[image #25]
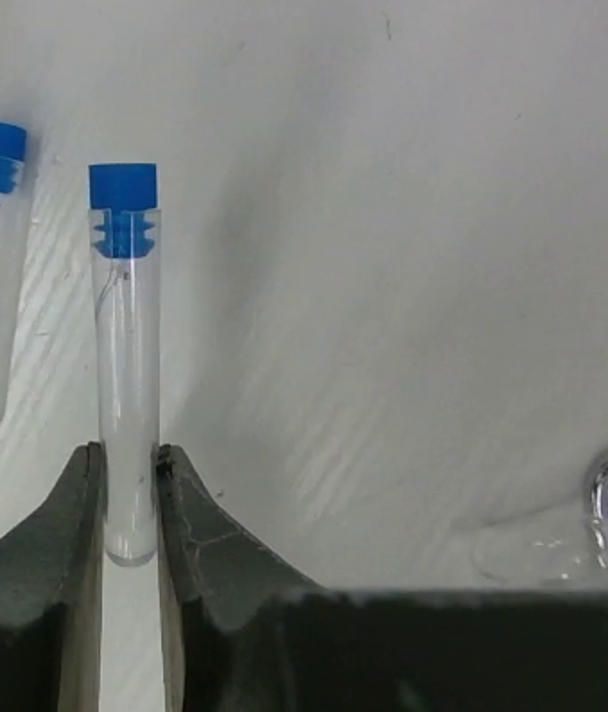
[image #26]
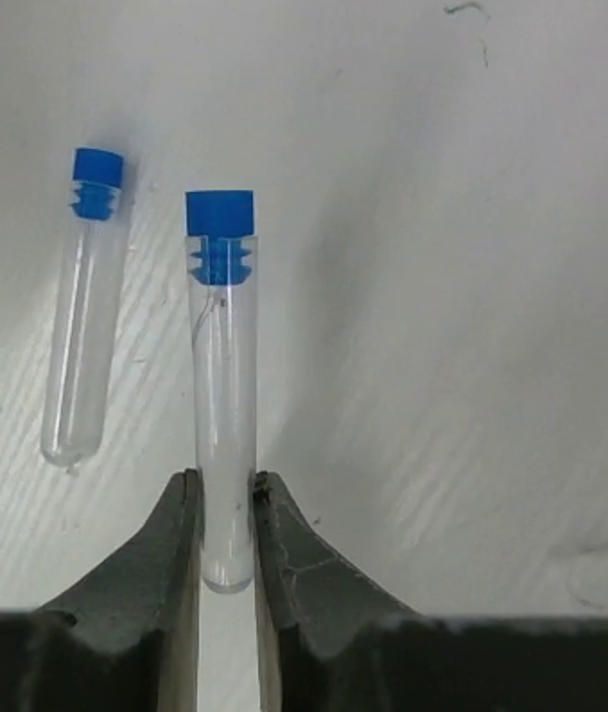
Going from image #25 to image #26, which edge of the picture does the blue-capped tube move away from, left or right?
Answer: Left.
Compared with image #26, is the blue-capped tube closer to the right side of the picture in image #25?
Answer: No.
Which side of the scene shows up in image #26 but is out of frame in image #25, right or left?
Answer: Left.
